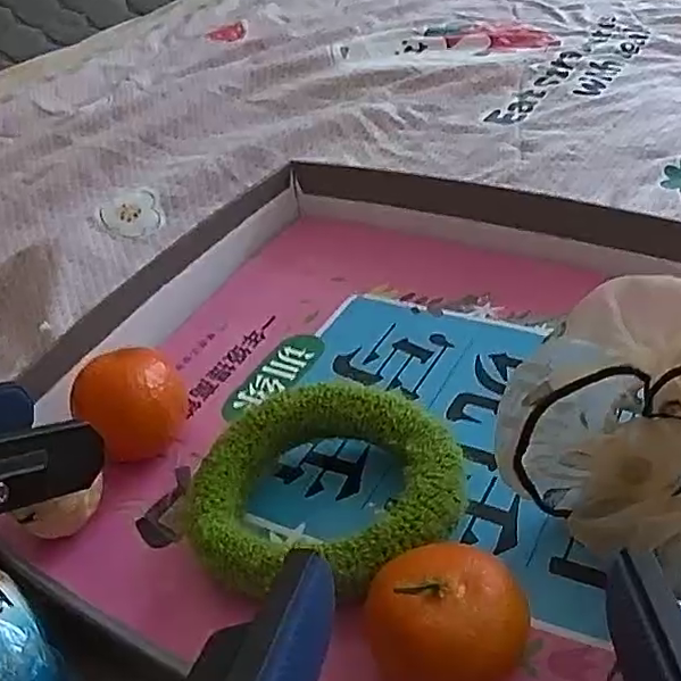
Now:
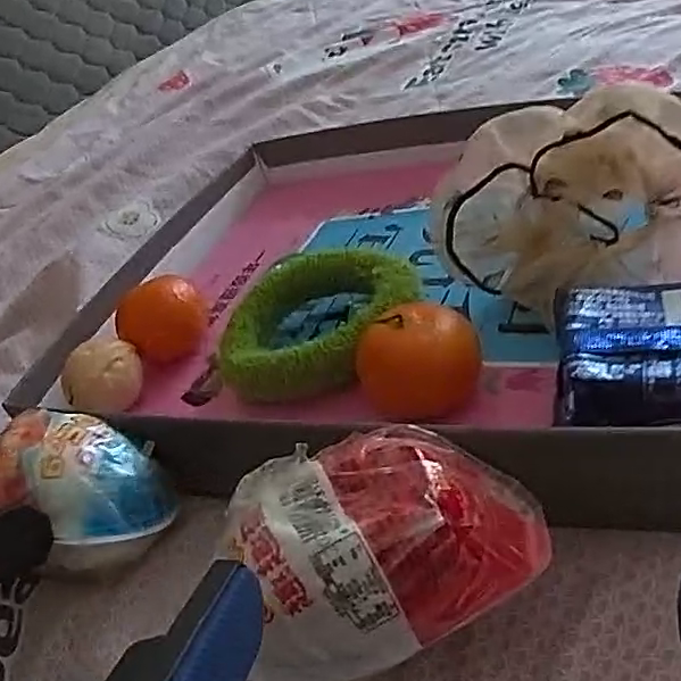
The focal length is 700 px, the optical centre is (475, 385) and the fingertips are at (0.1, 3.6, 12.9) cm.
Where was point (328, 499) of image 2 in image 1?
out of view
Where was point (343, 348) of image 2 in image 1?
[349, 573]
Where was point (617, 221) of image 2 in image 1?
out of view
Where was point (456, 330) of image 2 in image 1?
[505, 614]
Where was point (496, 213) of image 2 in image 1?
[587, 416]
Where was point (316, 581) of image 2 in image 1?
out of view
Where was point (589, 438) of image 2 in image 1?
out of view
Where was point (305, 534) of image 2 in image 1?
out of view
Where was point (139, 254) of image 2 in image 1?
[128, 283]
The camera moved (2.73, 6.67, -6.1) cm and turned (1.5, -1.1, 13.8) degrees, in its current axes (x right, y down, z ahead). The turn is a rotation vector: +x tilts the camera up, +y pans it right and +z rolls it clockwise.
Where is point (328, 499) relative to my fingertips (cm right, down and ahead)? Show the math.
Same point in image 1: out of view, so can't triangulate
Depth by eye ≈ 13.7 cm
Right of the camera = (x − centre x) × depth ÷ focal length = (328 − 475) × 13.7 ÷ 700 = -2.9 cm
Down from the camera = (y − centre y) × depth ÷ focal length = (499 − 385) × 13.7 ÷ 700 = 2.2 cm
From the fingertips = (right, down, depth) − fingertips = (-2.9, 2.2, 13.7) − (0.1, 3.6, 12.9) = (-3.0, -1.4, 0.8) cm
Between the fingers? maybe
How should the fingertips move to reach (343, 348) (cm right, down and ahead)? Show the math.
Same point in image 1: (349, 573)
Lens distortion: small
With the camera's turn undone = (349, 573) rotated by (-1.5, 1.1, -13.8) degrees = (413, 615)
Parallax in y = 615 − 348 = 267 px
Pixels from centre = 615 − 385 = 230 px
Depth = (focal length × move down − pixels from centre × move ahead) ÷ parallax = (700 × 6.67 − 230 × (-6.1)) ÷ 267 = (4669 − (-1403)) ÷ 267 = 6072 ÷ 267 = 22.7 cm
Right of the camera = (x − centre x) × depth ÷ focal length = (343 − 475) × 22.7 ÷ 700 = -4.3 cm
Down from the camera = (y − centre y) × depth ÷ focal length = (348 − 385) × 22.7 ÷ 700 = -1.2 cm
From the fingertips = (right, down, depth) − fingertips = (-4.3, -1.2, 22.7) − (0.1, 3.6, 12.9) = (-4.4, -4.8, 9.8) cm
Between the fingers? no
